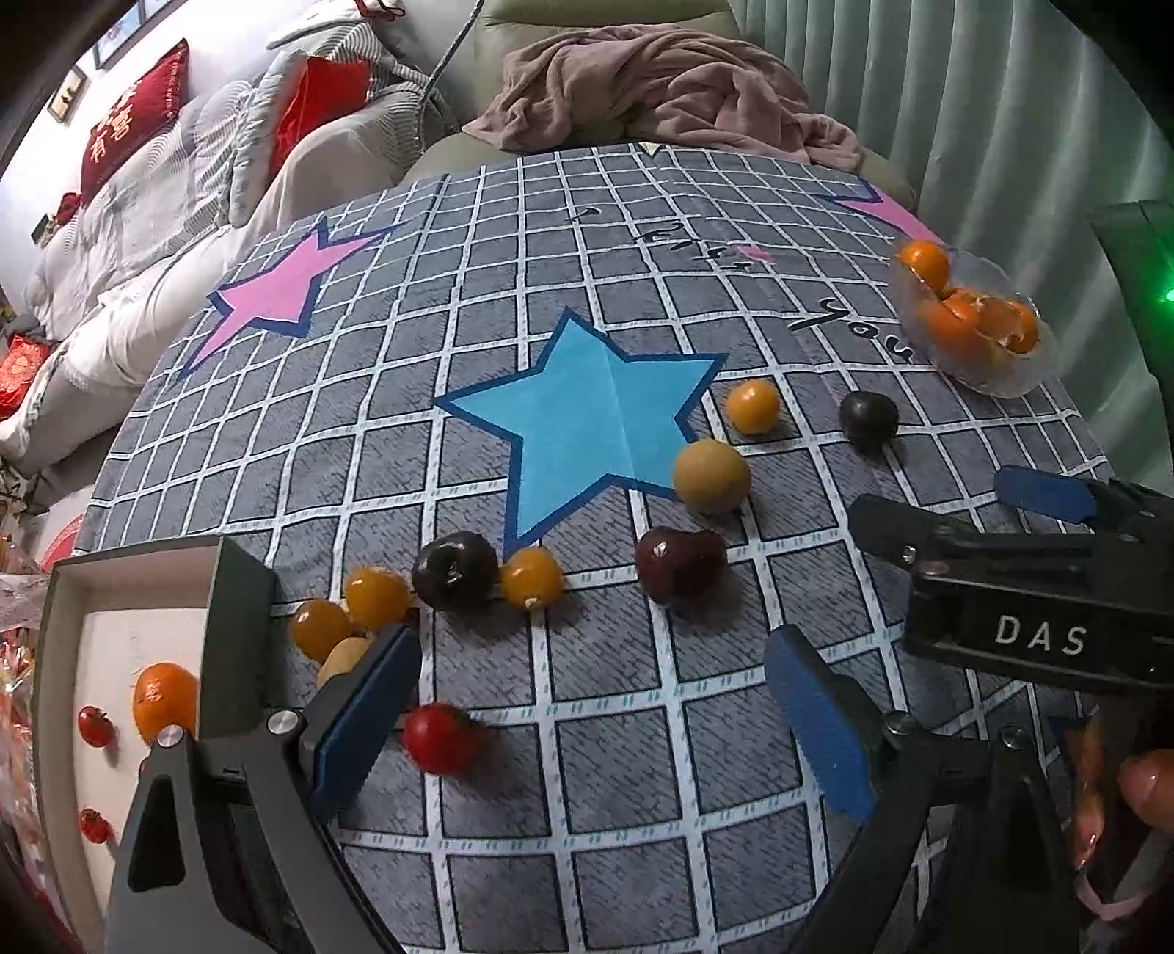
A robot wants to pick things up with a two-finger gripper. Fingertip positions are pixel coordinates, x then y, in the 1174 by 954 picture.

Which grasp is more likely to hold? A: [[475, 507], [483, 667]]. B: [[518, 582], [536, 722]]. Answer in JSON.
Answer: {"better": "A", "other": "finger_hits_object"}

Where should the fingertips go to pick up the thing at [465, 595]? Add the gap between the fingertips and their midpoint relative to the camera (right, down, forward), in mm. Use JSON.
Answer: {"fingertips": [[494, 521], [494, 647]], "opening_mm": 45, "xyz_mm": [-32, 26, 146]}

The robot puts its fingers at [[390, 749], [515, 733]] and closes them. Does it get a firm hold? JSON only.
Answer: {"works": true}

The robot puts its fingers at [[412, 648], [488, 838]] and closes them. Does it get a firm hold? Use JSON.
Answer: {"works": true}

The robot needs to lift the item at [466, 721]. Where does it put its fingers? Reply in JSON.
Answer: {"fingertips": [[450, 674], [451, 809]]}

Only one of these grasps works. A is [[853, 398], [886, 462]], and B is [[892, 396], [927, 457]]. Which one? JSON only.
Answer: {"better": "A", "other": "misses"}

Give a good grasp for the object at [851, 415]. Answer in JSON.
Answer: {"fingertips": [[819, 398], [906, 462]]}

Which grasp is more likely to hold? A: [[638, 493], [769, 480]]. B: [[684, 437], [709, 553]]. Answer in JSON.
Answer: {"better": "A", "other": "blocked"}

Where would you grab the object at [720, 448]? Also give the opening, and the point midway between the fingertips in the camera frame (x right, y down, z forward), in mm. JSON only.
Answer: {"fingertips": [[642, 469], [770, 511]], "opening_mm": 49, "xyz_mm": [41, -4, 160]}

